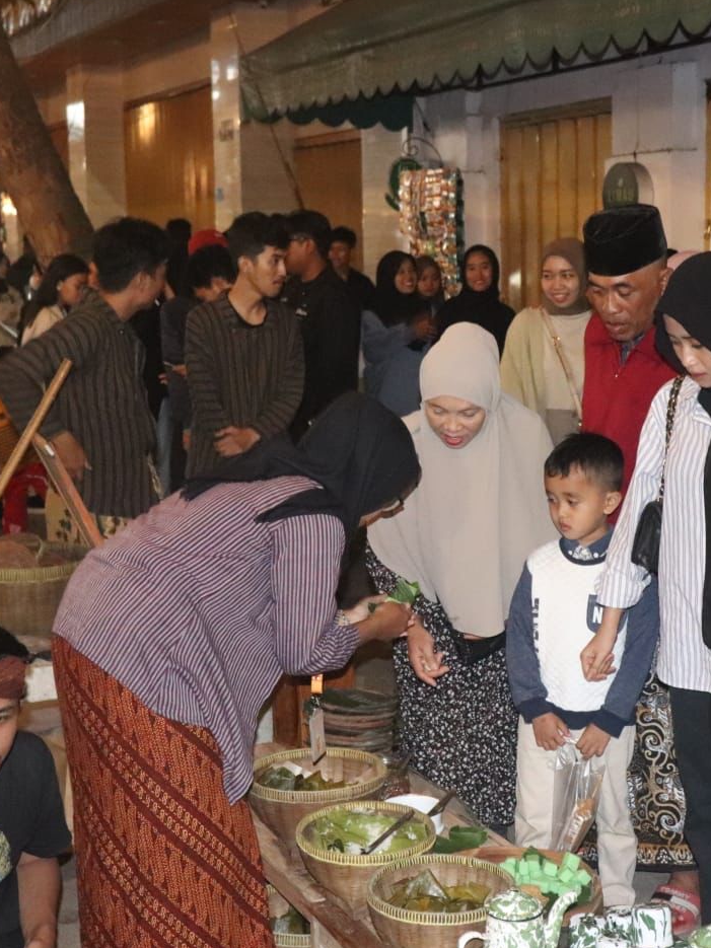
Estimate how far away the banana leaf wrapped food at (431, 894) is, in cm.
298.2
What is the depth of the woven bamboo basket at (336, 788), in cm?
362.3
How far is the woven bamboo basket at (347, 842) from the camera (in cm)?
314.3
